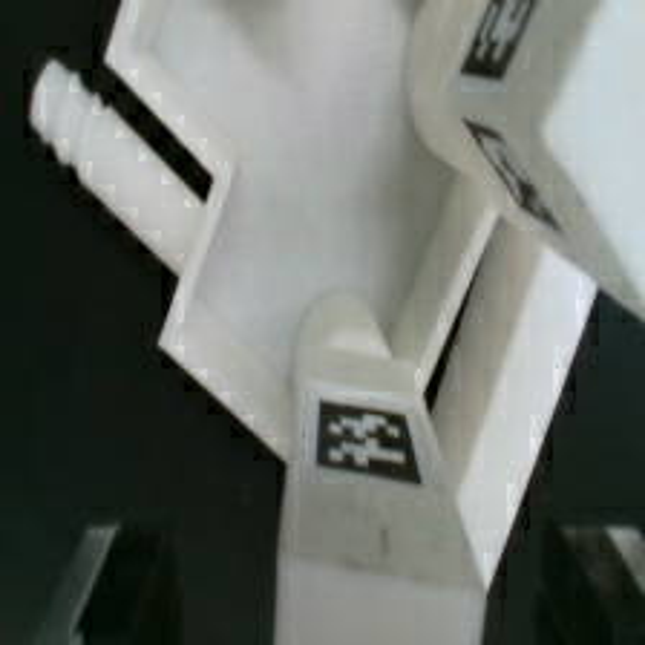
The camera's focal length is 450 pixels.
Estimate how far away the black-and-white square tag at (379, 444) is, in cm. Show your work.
True size ≈ 1.8 cm
Edge pixels: (321, 434), (412, 450)
Size in the image = √((412 − 321)² + (450 − 434)²) = 92 px
Distance = focal length × true size / size in the image = 450 × 1.8 / 92 = 8.8 cm
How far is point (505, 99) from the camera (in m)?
0.078
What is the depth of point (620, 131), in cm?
6.4
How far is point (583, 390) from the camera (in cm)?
17.5
